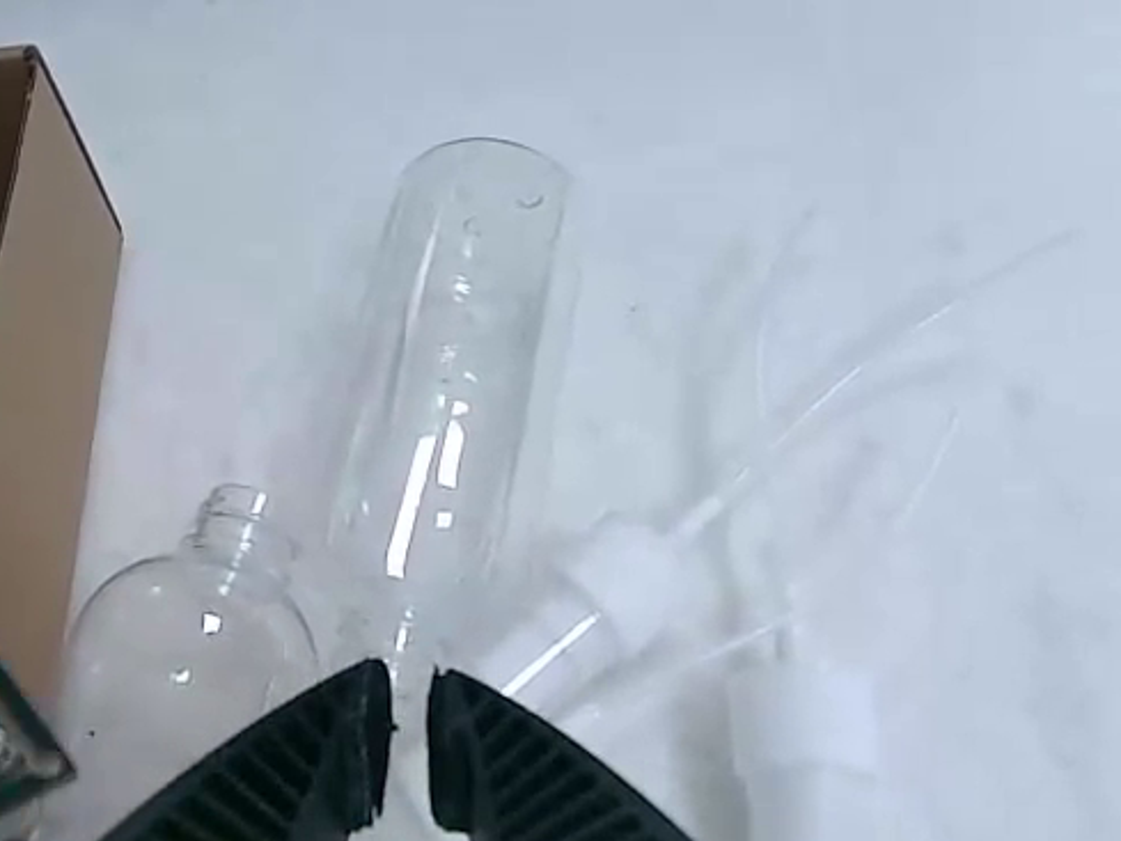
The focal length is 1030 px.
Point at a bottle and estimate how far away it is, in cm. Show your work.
Location: (466, 253)
Opposite edges: (358, 406), (523, 437)
Apparent span = sqrt((523 - 358)^2 + (437 - 406)^2) = 168 px
True span ≈ 3.6 cm
Depth = focal length * true span / apparent span = 1030 * 3.6 / 168 = 22.1 cm
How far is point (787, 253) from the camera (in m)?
0.242
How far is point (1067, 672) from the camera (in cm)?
19.2
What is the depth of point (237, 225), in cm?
25.5
